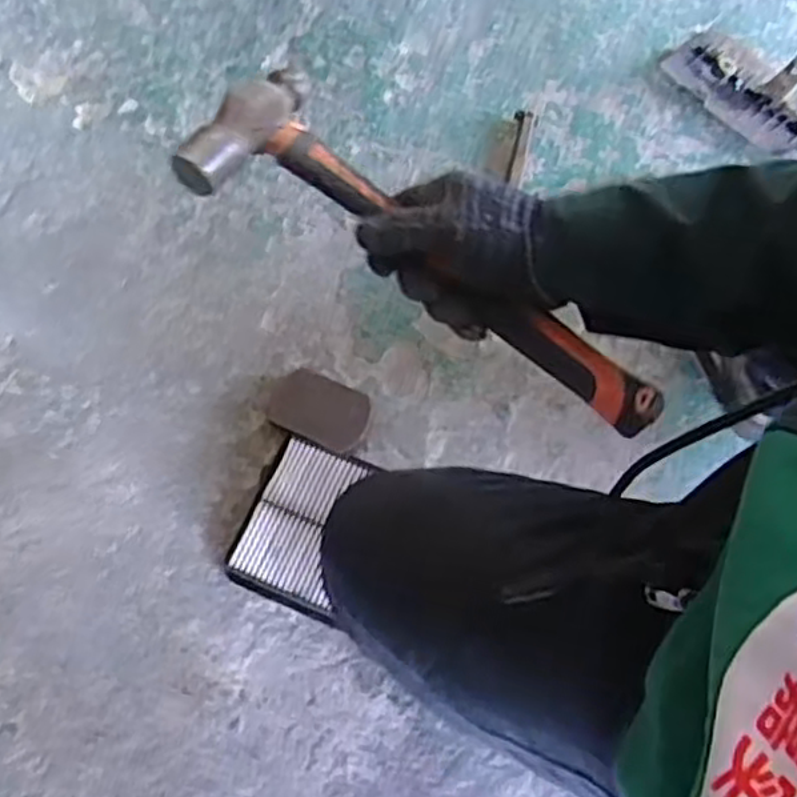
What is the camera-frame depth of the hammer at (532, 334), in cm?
53.4
